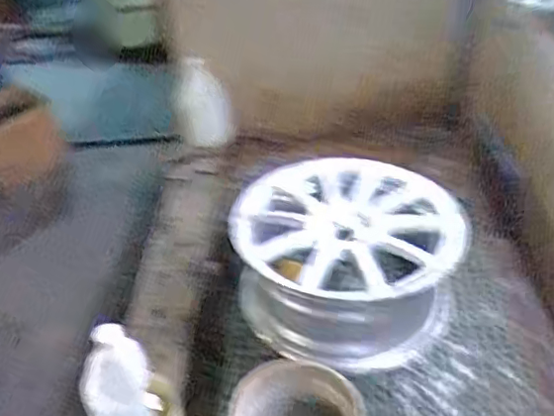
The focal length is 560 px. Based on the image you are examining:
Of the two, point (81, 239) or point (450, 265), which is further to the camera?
point (81, 239)

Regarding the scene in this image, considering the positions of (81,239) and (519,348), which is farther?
(81,239)

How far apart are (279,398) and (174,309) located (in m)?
0.708

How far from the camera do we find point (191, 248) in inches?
66.12

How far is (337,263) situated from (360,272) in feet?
0.179

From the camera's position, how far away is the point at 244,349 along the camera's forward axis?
4.108 feet

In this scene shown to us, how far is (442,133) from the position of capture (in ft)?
5.616

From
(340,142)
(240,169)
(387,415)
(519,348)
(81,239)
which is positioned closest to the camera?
(387,415)

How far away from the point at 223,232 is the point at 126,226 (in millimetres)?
402

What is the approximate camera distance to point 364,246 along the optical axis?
45.84 inches

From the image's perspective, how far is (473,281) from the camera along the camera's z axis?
133.1 centimetres

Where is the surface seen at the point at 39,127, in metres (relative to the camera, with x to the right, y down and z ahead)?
(-0.813, -0.275, 1.902)

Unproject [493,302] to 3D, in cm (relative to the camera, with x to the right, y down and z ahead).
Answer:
(51.3, 22.4, 132.2)

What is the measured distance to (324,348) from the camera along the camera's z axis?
3.781 feet

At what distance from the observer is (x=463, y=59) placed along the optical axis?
1.156 meters

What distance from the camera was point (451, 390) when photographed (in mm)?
1098

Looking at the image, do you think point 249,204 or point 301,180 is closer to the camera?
point 249,204

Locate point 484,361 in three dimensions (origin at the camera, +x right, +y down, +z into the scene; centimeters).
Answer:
(42.5, 31.4, 114.2)

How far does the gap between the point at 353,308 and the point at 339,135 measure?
1.307 meters

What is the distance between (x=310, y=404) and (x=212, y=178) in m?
1.194

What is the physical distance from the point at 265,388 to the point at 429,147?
3.851 ft

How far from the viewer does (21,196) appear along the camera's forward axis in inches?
72.93

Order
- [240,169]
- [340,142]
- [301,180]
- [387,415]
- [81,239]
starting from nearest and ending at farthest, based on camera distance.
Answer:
1. [387,415]
2. [301,180]
3. [81,239]
4. [240,169]
5. [340,142]
